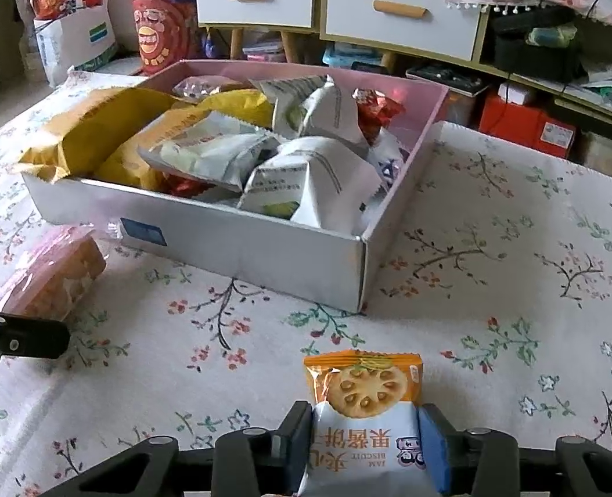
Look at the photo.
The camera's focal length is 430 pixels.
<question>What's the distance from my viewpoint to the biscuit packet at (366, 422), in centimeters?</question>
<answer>From the lens, the biscuit packet at (366, 422) is about 13 centimeters away.</answer>
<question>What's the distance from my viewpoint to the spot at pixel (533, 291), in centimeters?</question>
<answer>From the lens, the spot at pixel (533, 291) is about 21 centimeters away.</answer>
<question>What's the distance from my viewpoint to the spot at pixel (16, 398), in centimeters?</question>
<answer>From the lens, the spot at pixel (16, 398) is about 18 centimeters away.</answer>
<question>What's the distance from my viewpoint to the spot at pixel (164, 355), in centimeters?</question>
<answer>From the lens, the spot at pixel (164, 355) is about 19 centimeters away.</answer>
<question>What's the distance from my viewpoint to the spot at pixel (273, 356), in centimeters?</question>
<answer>From the lens, the spot at pixel (273, 356) is about 19 centimeters away.</answer>
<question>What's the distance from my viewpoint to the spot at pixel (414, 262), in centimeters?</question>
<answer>From the lens, the spot at pixel (414, 262) is about 23 centimeters away.</answer>
